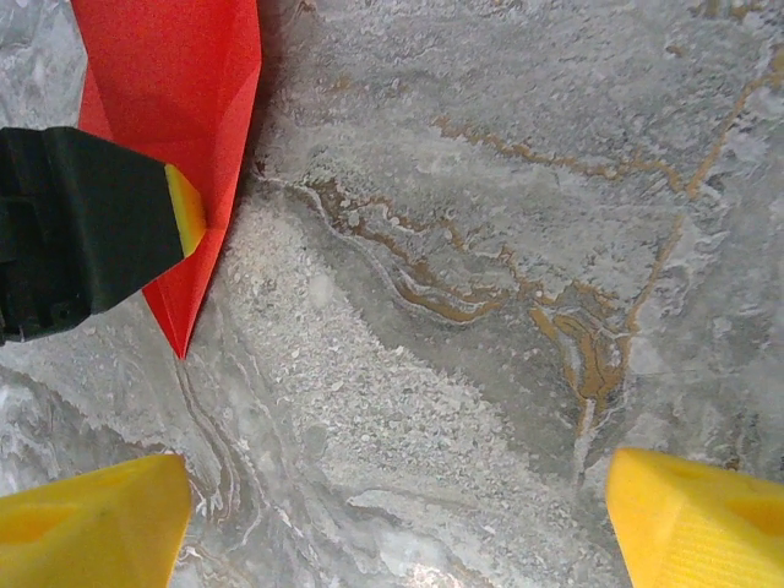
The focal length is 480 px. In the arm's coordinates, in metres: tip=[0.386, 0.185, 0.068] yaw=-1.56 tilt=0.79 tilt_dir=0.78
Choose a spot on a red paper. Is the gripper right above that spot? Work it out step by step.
Red paper: pixel (173, 64)
Going straight down, the gripper lands at: (501, 432)
Offset right in the picture ≈ -0.133 m
Offset up in the picture ≈ 0.147 m
Picture right, in the arm's axes = (cos(yaw), sin(yaw)) = (cos(-1.56), sin(-1.56)) = (0.011, -1.000)
Picture up, in the arm's axes = (-sin(yaw), cos(yaw)) = (1.000, 0.011)
Move = offset right × picture right + offset up × picture up = -0.133 × (0.011, -1.000) + 0.147 × (1.000, 0.011) = (0.146, 0.135) m
New position = tip + move = (0.386, 0.185) + (0.146, 0.135) = (0.532, 0.320) m
Distance to move = √(0.146² + 0.135²) = 0.199 m
Lined up (within 0.02 m)? 0.199 ≥ 0.02, so no
